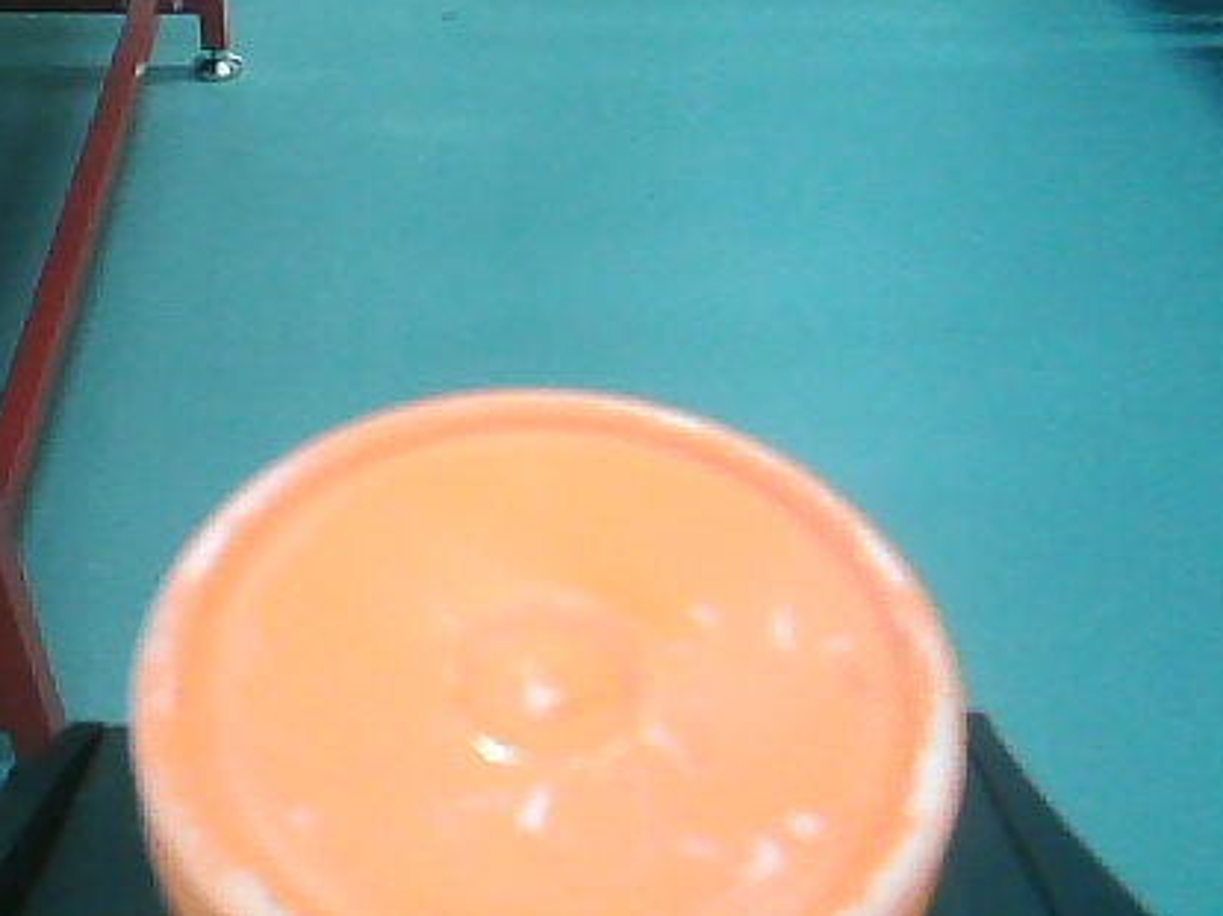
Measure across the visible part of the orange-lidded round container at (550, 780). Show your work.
Real size ~ 4.9 cm
Edge pixels: (137, 780), (962, 780)
Size in the image = 962 - 137 = 825 px
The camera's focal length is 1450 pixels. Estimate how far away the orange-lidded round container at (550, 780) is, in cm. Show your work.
Distance = focal length * real size / size in the image = 1450 * 4.9 / 825 = 8.6 cm
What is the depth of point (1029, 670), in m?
1.469
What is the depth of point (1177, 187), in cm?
210.0
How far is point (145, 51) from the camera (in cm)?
210.2
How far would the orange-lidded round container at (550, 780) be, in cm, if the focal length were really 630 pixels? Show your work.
Distance = focal length * real size / size in the image = 630 * 4.9 / 825 = 3.7 cm
